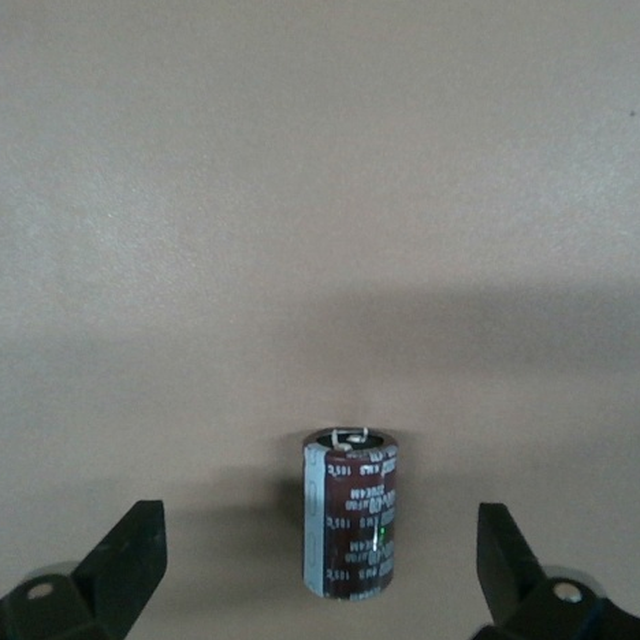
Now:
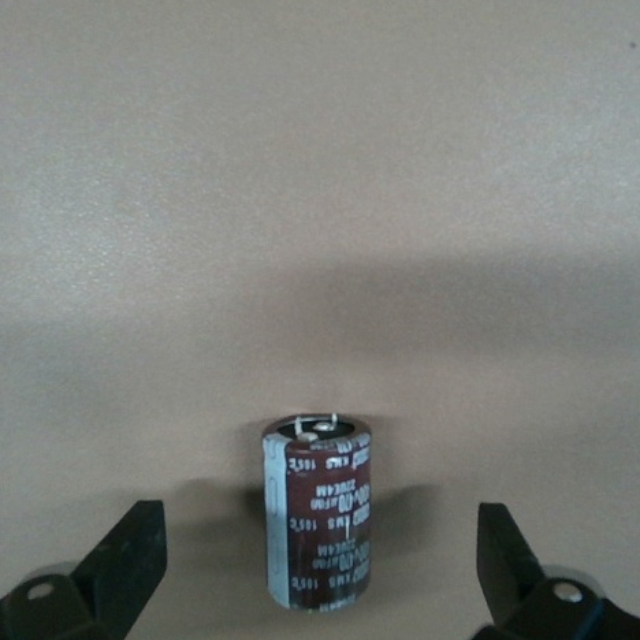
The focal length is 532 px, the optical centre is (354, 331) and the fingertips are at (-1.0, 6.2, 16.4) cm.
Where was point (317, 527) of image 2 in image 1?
[350, 526]
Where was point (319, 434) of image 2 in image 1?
[352, 445]
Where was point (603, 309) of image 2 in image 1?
[604, 342]
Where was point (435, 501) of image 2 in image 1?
[452, 507]
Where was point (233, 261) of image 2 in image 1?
[280, 292]
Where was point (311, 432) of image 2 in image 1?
[345, 443]
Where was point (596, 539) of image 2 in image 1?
[596, 547]
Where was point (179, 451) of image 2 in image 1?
[227, 457]
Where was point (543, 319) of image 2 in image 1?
[550, 349]
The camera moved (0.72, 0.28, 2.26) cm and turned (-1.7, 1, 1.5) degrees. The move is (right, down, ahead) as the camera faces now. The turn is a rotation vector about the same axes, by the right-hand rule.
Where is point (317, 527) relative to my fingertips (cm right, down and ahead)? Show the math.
In image 1: (350, 526)
Lens distortion: small
With the camera's turn undone = (350, 526) rotated by (1.7, -1, -1.5) degrees = (346, 508)
Shift in x = 346 - 317 = 29 px
Pixels from centre = 346 - 354 = -8 px
Depth = (focal length * move right - pixels from centre * move ahead) / shift = (532 * 0.72 - (-8) * 2.26) / 29 = (383.04 - (-18.08)) / 29 = 401.12 / 29 = 13.8 cm
Right of the camera = (x - centre x) * depth / focal length = (317 - 354) * 13.8 / 532 = -1.0 cm
Down from the camera = (y - centre y) * depth / focal length = (527 - 331) * 13.8 / 532 = 5.1 cm
From the fingertips = (right, down, depth) - fingertips = (-1.0, 5.1, 13.8) - (-1.0, 6.2, 16.4) = (0.0, -1.1, -2.6) cm
Would closing now pinch that exact spot? maybe
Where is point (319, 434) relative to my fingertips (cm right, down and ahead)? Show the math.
In image 1: (352, 445)
Lens distortion: small
With the camera's turn undone = (352, 445) rotated by (1.7, -1, -1.5) degrees = (346, 429)
Shift in x = 346 - 319 = 27 px
Pixels from centre = 346 - 354 = -8 px
Depth = (focal length * move right - pixels from centre * move ahead) / shift = (532 * 0.72 - (-8) * 2.26) / 27 = (383.04 - (-18.08)) / 27 = 401.12 / 27 = 14.9 cm
Right of the camera = (x - centre x) * depth / focal length = (319 - 354) * 14.9 / 532 = -1.0 cm
Down from the camera = (y - centre y) * depth / focal length = (434 - 331) * 14.9 / 532 = 2.9 cm
From the fingertips = (right, down, depth) - fingertips = (-1.0, 2.9, 14.9) - (-1.0, 6.2, 16.4) = (0.0, -3.3, -1.5) cm
Would closing now pinch that exact spot? no
